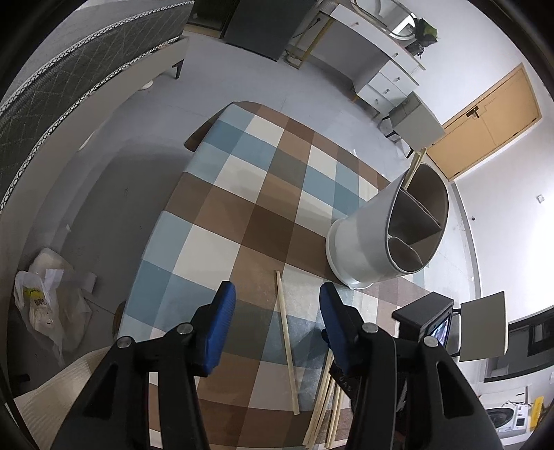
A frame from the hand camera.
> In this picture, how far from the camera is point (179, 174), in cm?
approx. 62 cm
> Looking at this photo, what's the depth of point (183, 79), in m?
approx. 0.78 m
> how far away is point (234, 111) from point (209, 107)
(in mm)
approx. 594 mm
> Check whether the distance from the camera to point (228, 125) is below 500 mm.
yes
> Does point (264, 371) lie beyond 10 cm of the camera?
yes
